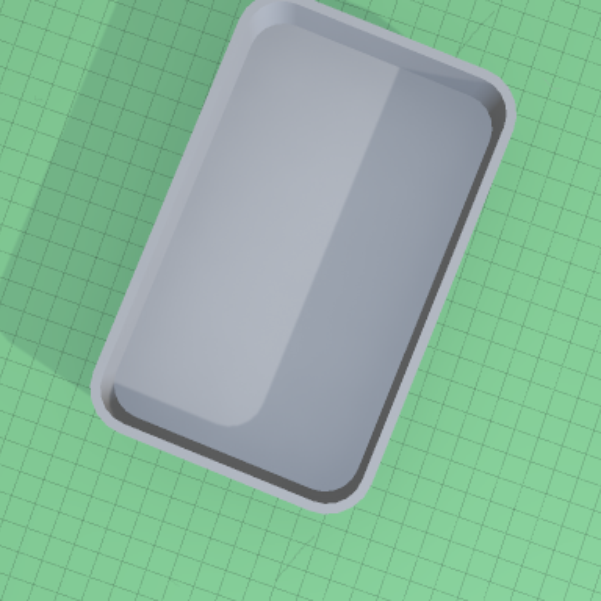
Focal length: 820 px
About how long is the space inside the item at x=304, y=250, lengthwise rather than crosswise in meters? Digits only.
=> 0.14
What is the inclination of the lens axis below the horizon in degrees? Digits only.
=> 88
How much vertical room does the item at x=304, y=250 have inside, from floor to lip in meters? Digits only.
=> 0.02
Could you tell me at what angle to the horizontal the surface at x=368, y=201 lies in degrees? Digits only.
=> 0
